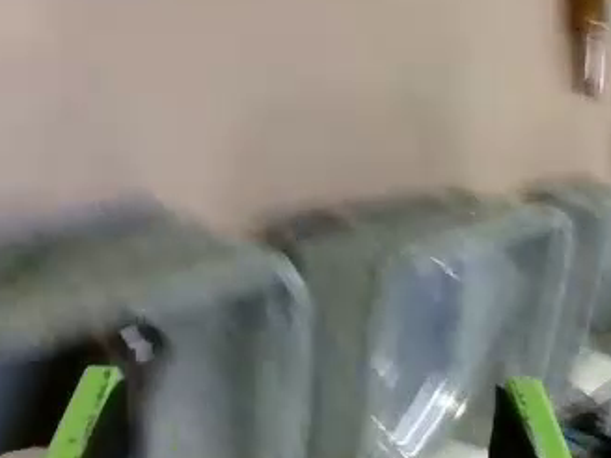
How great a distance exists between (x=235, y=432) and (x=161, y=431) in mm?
45

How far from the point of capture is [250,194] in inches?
17.28

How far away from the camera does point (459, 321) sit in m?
0.632

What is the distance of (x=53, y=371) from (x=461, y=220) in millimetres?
305

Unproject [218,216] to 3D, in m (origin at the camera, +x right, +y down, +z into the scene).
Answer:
(-0.054, -0.008, 0.422)

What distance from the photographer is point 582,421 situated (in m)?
1.892

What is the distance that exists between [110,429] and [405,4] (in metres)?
0.482

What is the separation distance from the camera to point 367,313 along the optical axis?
0.387 meters

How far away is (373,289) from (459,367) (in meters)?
0.297

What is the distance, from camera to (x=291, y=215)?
1.535ft

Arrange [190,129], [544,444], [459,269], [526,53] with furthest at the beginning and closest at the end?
[526,53] > [459,269] > [190,129] > [544,444]

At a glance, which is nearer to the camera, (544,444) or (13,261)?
(544,444)

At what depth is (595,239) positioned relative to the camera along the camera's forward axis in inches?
26.08

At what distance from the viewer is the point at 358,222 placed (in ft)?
1.545

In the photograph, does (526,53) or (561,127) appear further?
(561,127)

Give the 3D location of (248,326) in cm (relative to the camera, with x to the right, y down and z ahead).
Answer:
(-2.9, 5.1, 34.7)

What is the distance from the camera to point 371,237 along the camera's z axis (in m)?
0.433

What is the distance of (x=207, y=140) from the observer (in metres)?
0.408

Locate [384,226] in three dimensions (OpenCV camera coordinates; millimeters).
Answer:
(55, -2, 465)

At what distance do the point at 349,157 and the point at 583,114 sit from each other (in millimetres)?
485

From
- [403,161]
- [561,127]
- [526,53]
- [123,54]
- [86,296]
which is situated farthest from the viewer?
[561,127]

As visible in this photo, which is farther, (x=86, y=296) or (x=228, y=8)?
(x=228, y=8)

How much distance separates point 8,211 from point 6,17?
99 millimetres
